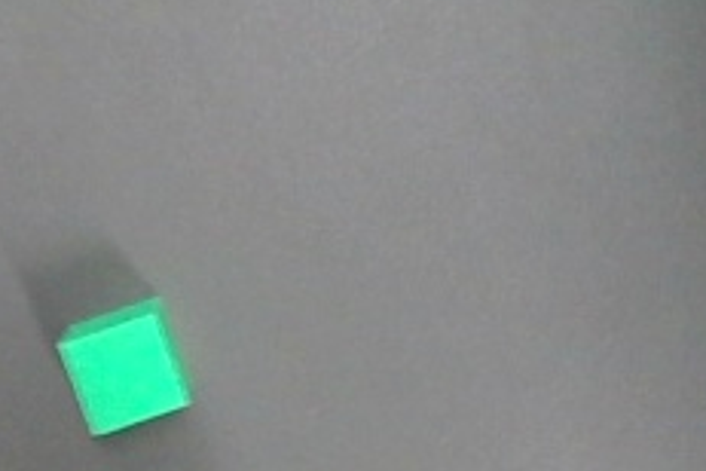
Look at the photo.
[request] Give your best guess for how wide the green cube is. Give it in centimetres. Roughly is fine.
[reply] 4 centimeters.
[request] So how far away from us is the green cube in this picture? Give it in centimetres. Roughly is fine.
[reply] 41 centimeters.
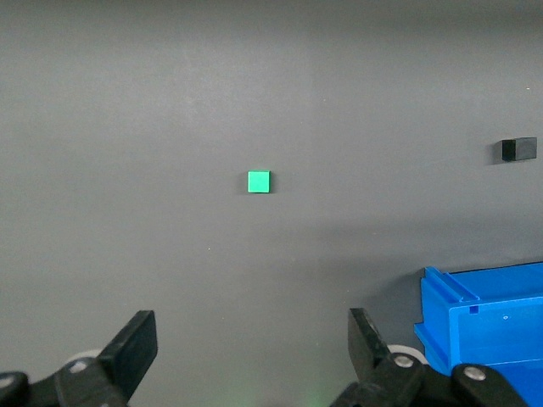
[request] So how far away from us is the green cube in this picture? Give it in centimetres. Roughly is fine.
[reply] 56 centimeters.
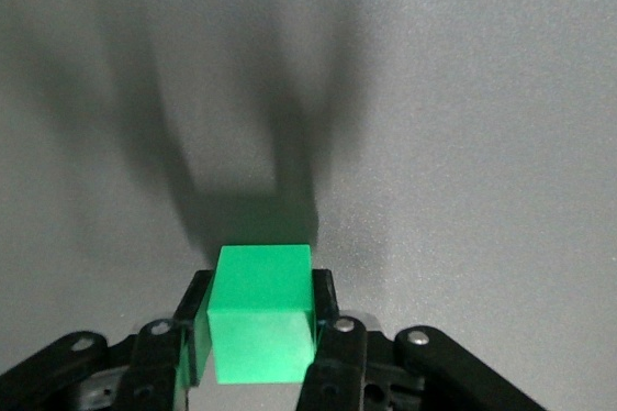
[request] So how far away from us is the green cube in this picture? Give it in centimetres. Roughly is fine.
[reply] 14 centimeters.
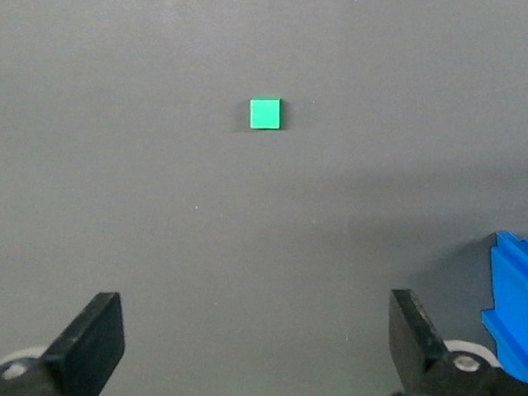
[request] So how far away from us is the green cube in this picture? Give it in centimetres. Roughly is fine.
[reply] 56 centimeters.
